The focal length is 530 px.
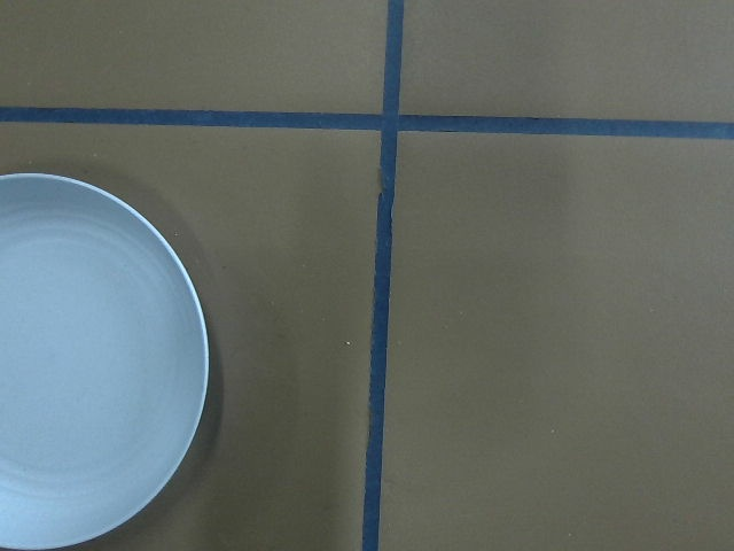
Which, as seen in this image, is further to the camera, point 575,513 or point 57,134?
point 57,134

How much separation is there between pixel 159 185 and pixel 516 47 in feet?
0.805

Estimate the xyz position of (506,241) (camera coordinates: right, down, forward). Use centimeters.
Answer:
(8.7, -2.0, 33.4)

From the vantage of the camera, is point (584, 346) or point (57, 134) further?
point (57, 134)

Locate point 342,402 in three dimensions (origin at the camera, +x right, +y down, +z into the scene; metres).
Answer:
(-0.017, 0.082, 0.339)

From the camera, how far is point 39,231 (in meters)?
0.343

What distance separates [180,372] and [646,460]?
29.5 centimetres

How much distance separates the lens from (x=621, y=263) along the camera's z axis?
0.329 meters

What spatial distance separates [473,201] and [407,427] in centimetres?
14.9

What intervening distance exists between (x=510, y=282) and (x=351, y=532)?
0.616 feet

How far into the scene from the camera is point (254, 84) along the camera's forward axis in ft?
1.128

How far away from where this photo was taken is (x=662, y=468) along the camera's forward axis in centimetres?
32.7

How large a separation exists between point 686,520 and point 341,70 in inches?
13.97

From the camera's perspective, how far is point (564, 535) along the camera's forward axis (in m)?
0.330

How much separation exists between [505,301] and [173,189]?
0.226 metres

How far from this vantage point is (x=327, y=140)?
34.1cm

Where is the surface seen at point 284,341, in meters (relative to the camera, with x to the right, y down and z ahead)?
(-0.054, 0.044, 0.342)

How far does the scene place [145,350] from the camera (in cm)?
34.1

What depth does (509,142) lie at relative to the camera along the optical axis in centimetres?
33.4

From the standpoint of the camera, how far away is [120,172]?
0.349 meters
